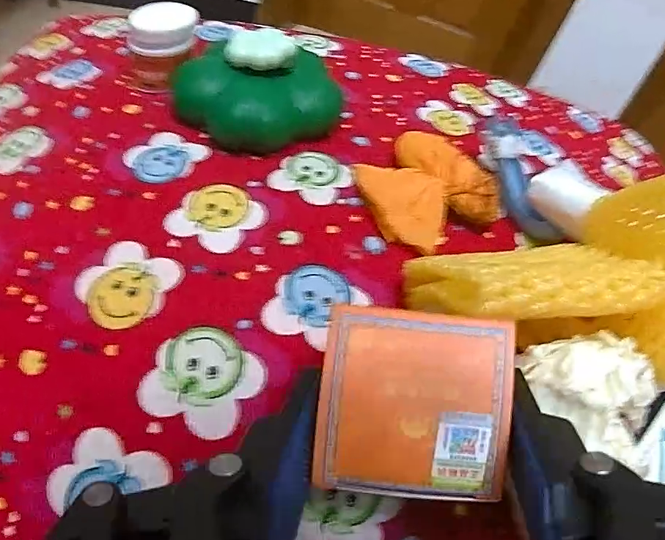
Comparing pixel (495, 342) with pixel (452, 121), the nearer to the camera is pixel (495, 342).
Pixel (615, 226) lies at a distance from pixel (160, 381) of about eighteen centimetres.
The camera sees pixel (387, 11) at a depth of one hundred forty-seven centimetres.
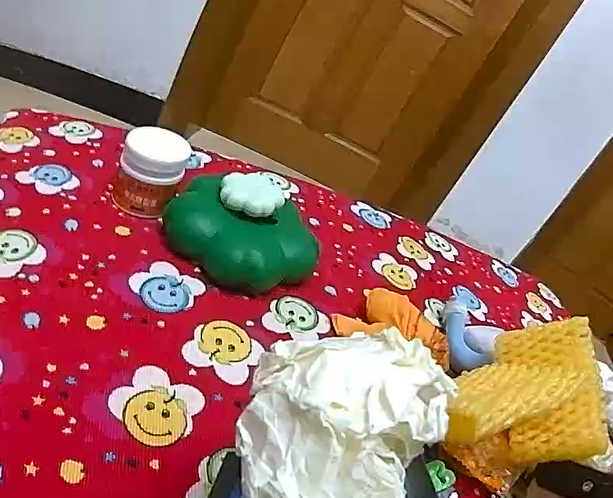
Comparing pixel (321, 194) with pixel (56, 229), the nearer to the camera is pixel (56, 229).
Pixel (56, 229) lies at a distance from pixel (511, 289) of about forty centimetres.
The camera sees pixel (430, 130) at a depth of one hundred sixty-eight centimetres.
